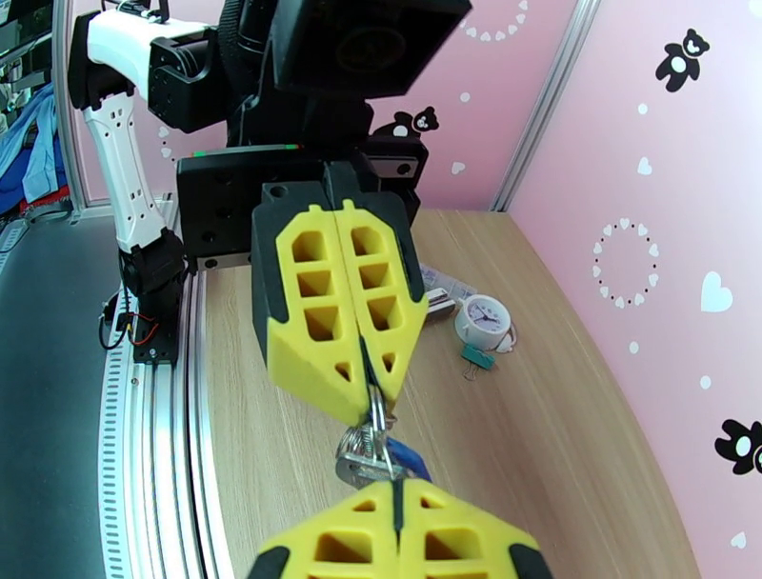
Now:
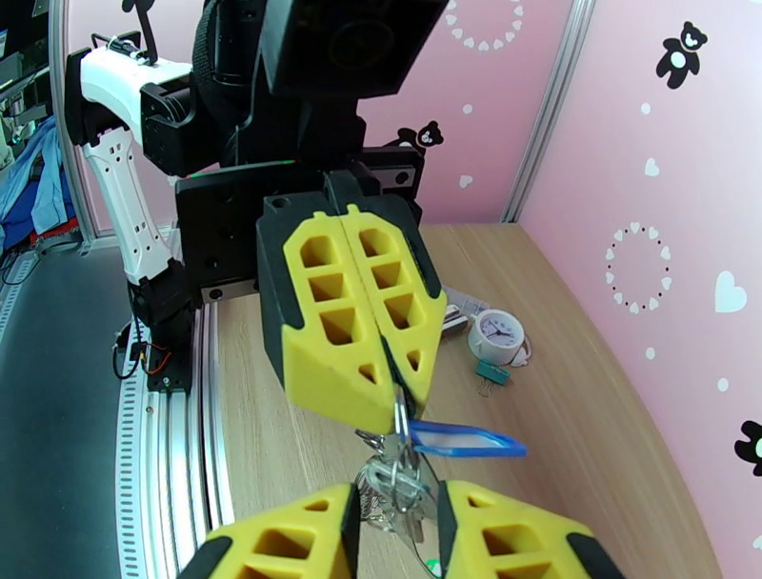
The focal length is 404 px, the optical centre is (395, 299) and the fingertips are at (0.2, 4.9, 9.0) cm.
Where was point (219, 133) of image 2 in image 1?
[231, 93]
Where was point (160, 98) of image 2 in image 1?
[172, 49]
